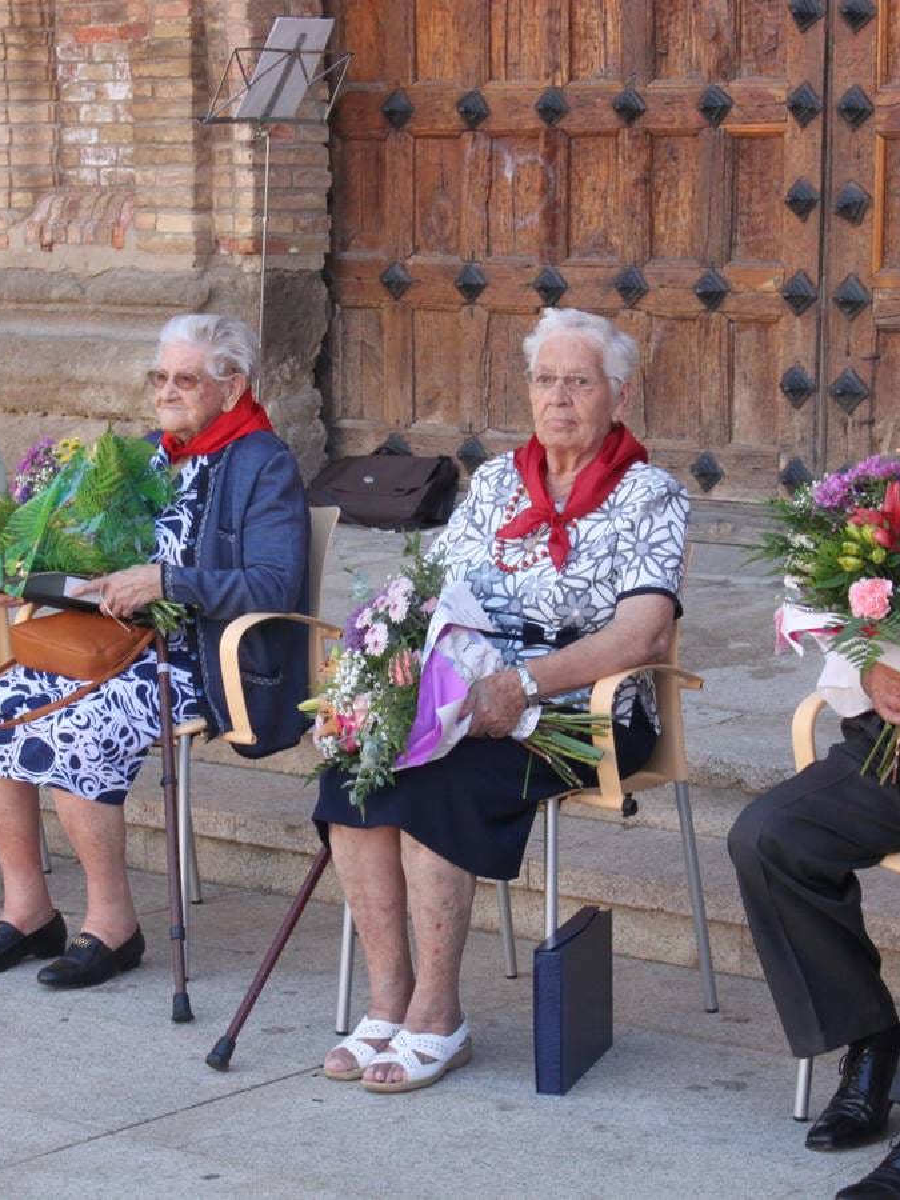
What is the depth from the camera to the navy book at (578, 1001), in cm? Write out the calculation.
Opposite edges: (573, 914), (573, 1086)
Actual size parallel to the image plane ≈ 30.3 cm
Size in the image = 1086 - 914 = 172 px
Focal length ≈ 2490 px
Depth = focal length · actual size / size in the image = 2490 · 30.3 / 172 = 438.6 cm
